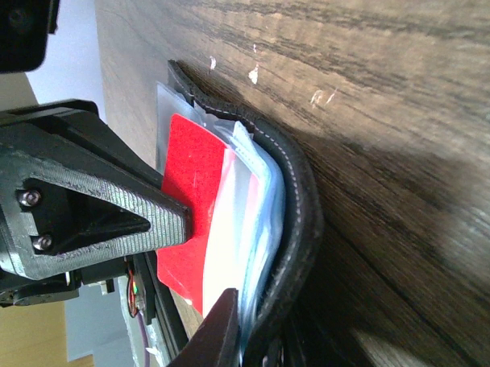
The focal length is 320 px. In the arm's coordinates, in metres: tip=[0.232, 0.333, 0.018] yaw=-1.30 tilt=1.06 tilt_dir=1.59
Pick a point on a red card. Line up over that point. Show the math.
Red card: pixel (196, 152)
Spot straight below the gripper: (286, 298)
Gap right in the picture ≈ -0.034 m
Gap up in the picture ≈ 0.045 m
Picture right, in the arm's axes = (cos(yaw), sin(yaw)) = (cos(-1.30), sin(-1.30)) = (0.267, -0.964)
Picture up, in the arm's axes = (-sin(yaw), cos(yaw)) = (0.964, 0.267)
Move = gap right × picture right + gap up × picture up = -0.034 × (0.267, -0.964) + 0.045 × (0.964, 0.267) = (0.034, 0.045) m
New position = tip + move = (0.232, 0.333) + (0.034, 0.045) = (0.266, 0.378) m
Distance to move = √(0.034² + 0.045²) = 0.056 m
Already lined up (within 0.02 m)? 0.056 ≥ 0.02, so no
